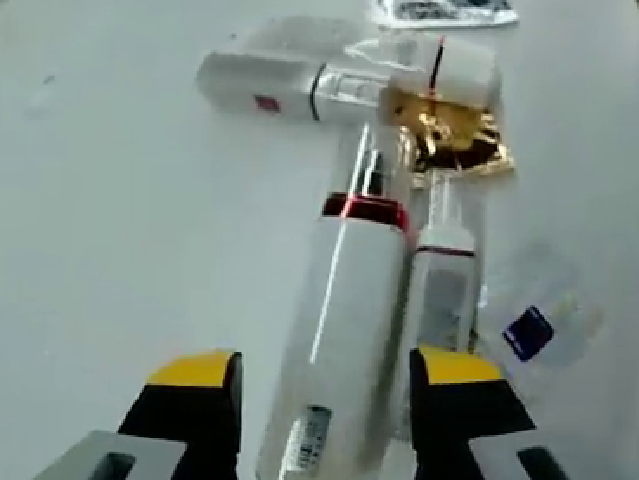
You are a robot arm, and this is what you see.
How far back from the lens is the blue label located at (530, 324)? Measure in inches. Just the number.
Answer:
6.1
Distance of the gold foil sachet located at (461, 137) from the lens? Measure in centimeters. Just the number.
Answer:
19.1
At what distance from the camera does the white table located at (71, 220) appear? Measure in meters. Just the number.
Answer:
0.217
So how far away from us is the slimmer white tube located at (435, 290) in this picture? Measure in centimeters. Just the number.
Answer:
14.6
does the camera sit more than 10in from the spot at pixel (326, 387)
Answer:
No
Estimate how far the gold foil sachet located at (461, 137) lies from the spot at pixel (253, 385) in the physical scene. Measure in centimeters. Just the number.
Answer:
17.2
